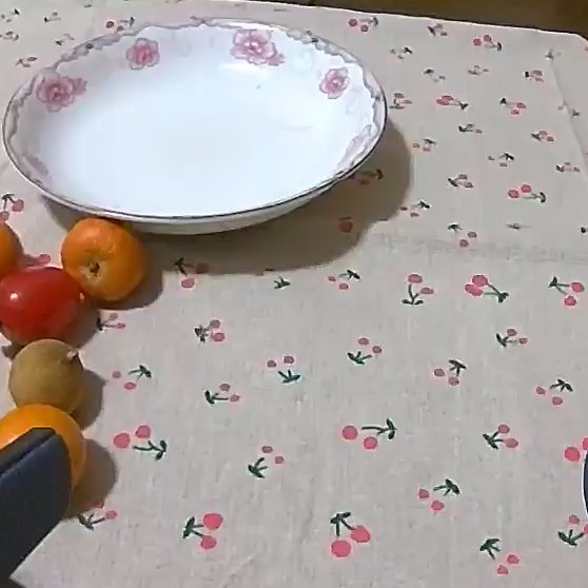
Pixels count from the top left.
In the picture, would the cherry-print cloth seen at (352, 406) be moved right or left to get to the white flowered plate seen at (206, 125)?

left

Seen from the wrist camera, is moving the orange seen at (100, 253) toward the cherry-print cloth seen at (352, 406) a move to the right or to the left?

right

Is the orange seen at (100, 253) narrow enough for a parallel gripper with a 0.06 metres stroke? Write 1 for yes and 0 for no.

1

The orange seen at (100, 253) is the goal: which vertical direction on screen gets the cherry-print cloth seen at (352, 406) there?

up

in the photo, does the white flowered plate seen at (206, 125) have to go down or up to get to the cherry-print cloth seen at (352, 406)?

down

